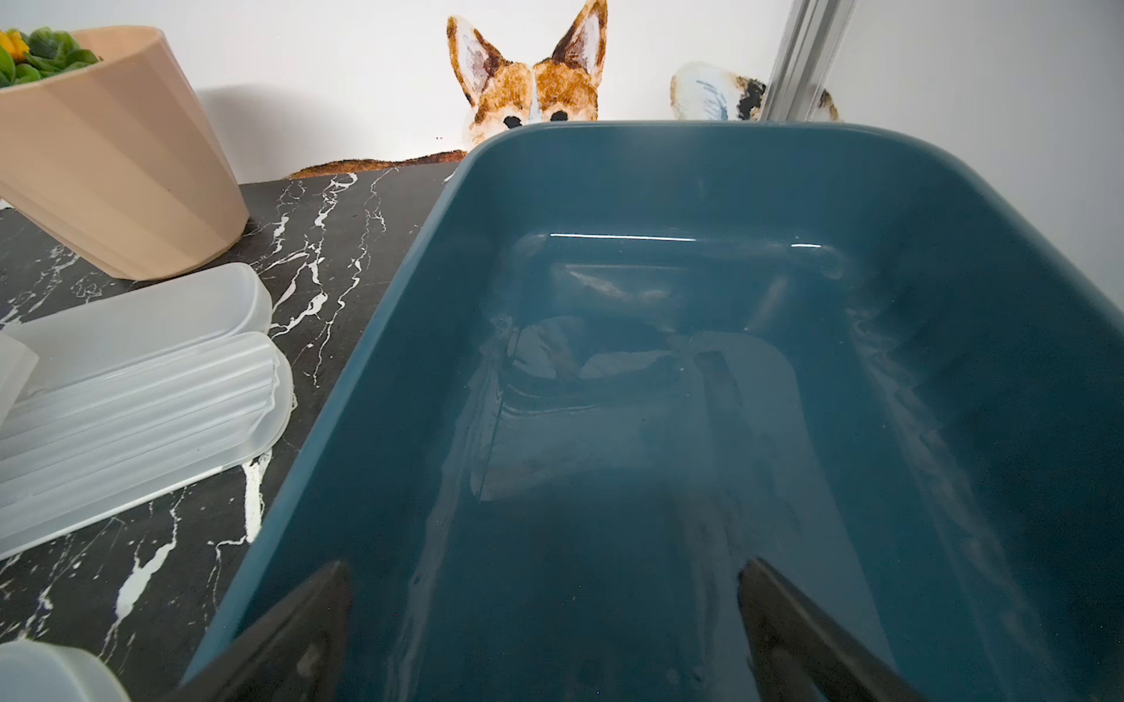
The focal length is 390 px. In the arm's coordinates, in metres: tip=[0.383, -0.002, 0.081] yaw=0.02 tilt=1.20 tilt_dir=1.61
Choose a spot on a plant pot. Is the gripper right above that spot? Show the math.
Plant pot: at (115, 169)
Spot straight below the gripper: (557, 631)
Gap right in the picture ~ -0.261 m
Gap up in the picture ~ 0.208 m
Picture right, in the arm's axes = (cos(yaw), sin(yaw)) = (cos(0.02), sin(0.02)) = (1.000, 0.020)
Picture up, in the arm's axes = (-sin(yaw), cos(yaw)) = (-0.020, 1.000)
Move = gap right * picture right + gap up * picture up = -0.261 * (1.000, 0.020) + 0.208 * (-0.020, 1.000) = (-0.265, 0.203) m
New position = tip + move = (0.383, -0.002) + (-0.265, 0.203) = (0.118, 0.201) m
Distance to move = sqrt((-0.265)**2 + 0.203**2) = 0.334 m
Lined up (within 0.02 m)? 0.334 >= 0.02, so no
